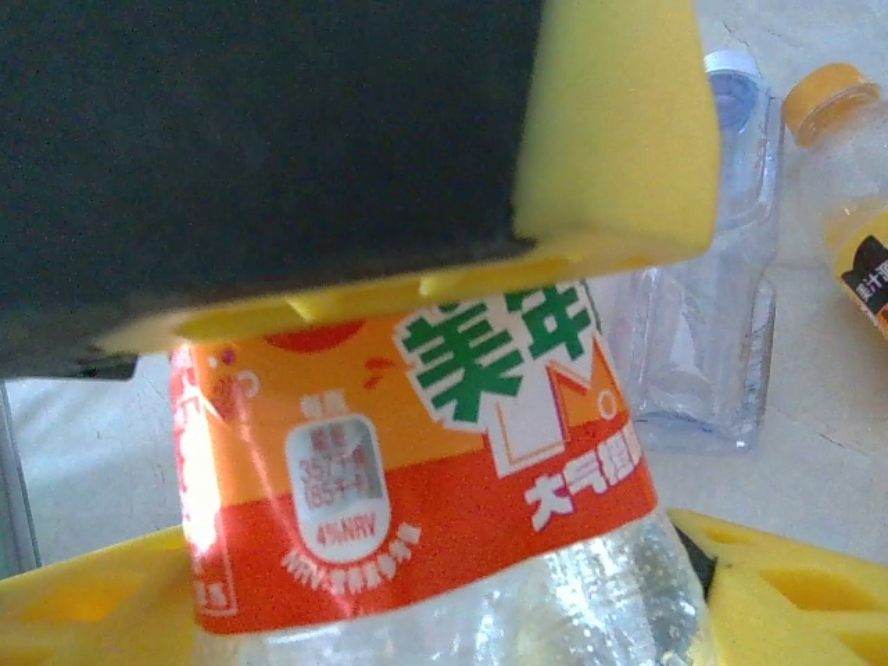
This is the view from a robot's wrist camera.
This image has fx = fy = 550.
In this image, how far are the gripper's fingertips from the yellow-orange bottle @ <837, 110>, in mm? Answer: approx. 238mm
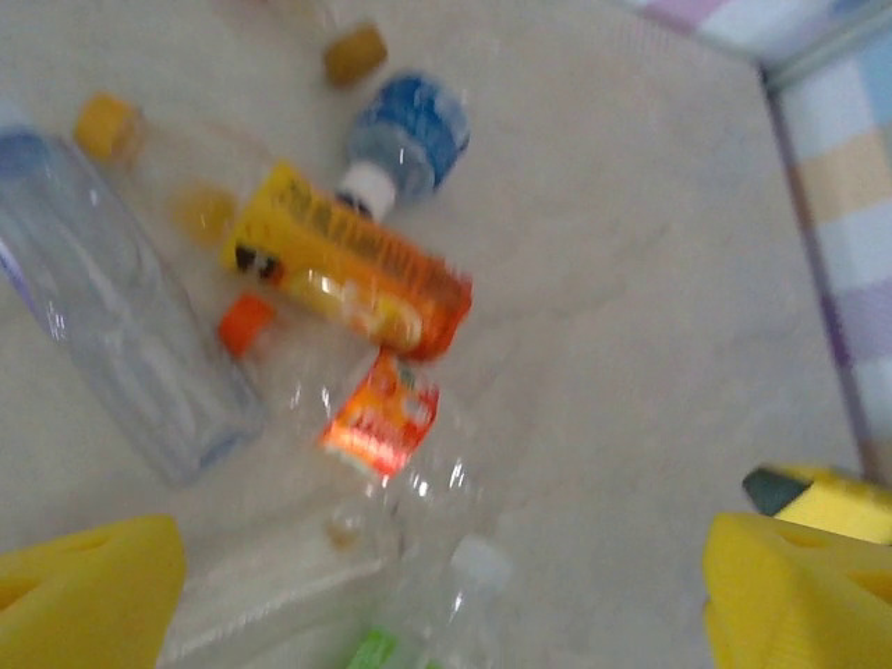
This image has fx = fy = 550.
In this image, how far are the gripper's fingertips from the bottle @ <78, 258>, in mm? Answer: approx. 213mm
